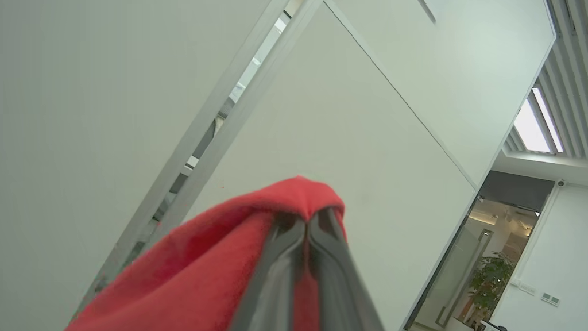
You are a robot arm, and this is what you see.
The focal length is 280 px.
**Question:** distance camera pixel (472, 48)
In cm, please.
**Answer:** I'd say 95 centimetres.

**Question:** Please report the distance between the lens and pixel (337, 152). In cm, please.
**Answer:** Approximately 76 centimetres.

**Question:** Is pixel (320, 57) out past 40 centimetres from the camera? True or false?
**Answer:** true

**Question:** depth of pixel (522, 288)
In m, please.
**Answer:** Roughly 2.92 metres from the viewpoint.

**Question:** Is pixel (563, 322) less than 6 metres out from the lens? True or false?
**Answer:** true

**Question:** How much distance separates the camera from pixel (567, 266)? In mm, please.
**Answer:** 2702 millimetres, roughly.

